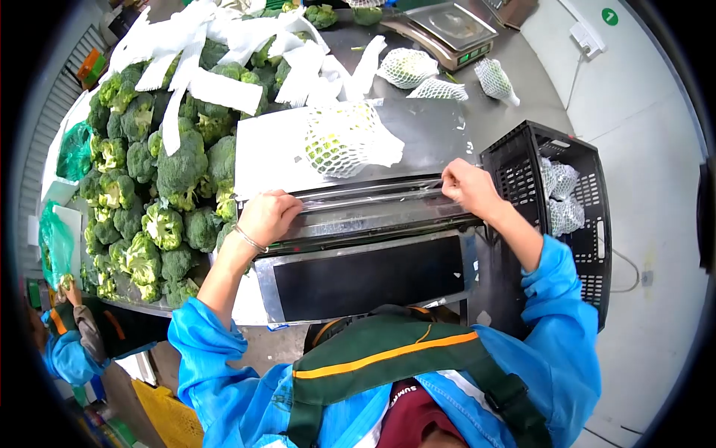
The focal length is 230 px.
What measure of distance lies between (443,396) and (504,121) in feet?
3.000

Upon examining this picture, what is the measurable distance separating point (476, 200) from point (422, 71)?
45.7 centimetres

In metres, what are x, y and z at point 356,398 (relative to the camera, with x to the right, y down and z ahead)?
(-0.009, 0.186, 0.181)

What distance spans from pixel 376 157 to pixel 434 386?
283 millimetres

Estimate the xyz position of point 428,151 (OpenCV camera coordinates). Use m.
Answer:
(0.122, -0.129, 0.427)

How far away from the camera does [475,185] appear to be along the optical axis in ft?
1.056

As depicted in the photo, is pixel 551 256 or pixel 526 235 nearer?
pixel 551 256

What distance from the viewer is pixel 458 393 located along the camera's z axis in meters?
0.153

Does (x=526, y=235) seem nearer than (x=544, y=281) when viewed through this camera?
No

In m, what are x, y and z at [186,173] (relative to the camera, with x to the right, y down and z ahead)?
(-0.353, -0.087, 0.345)

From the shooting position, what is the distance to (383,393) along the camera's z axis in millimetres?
169

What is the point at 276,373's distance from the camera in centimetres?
23.8

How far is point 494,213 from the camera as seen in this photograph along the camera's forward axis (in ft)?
1.038

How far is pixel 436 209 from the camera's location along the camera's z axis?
1.519 feet

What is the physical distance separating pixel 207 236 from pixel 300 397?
0.469m

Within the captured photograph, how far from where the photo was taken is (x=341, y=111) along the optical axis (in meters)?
0.333

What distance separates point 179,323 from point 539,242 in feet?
1.707

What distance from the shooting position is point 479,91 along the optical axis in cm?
67.9

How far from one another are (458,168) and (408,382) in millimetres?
314

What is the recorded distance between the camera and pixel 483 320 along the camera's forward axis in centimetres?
55.5
